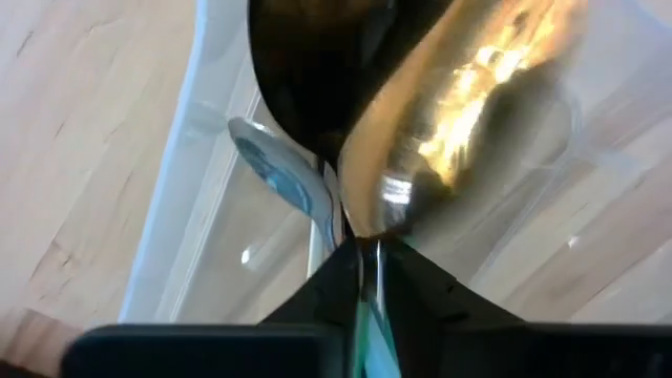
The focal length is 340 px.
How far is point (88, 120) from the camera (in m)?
0.112
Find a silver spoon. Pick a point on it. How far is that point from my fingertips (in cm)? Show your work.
Where the fingertips would meet: at (370, 251), depth ≈ 11.0 cm
Silver spoon: at (276, 161), depth ≈ 11.9 cm
Forward = object depth - fingertip depth = 11.9 - 11.0 = 0.9 cm
Right of the fingertips ≈ -3.2 cm
Down from the fingertips ≈ -3.0 cm
Distance = √(forward² + right² + down²) = √(0.9² + (-3.2)² + (-3.0)²) = 4.5 cm
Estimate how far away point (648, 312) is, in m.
0.177
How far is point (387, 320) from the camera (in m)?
0.096
